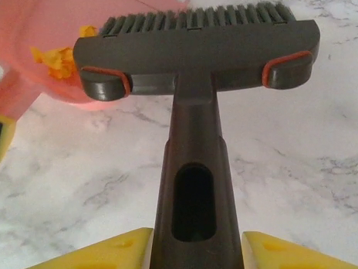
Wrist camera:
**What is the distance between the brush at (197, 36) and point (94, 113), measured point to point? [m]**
0.132

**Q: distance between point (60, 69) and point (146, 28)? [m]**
0.099

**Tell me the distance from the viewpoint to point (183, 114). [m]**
0.120

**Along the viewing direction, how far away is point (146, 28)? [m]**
0.180

